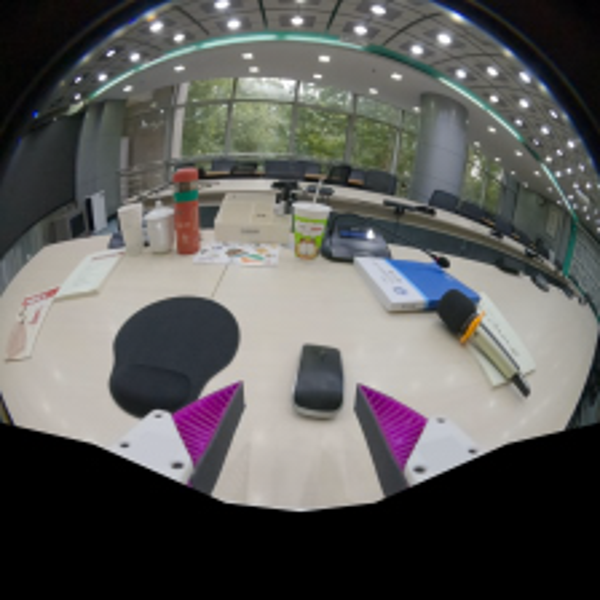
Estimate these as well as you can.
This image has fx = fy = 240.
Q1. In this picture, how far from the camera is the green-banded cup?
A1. 52.2 cm.

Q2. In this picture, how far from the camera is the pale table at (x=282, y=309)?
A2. 40.4 cm.

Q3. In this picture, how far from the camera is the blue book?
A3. 48.8 cm.

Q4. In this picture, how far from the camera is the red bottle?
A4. 49.9 cm.

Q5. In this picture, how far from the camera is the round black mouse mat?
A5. 28.5 cm.

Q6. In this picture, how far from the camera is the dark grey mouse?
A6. 25.1 cm.

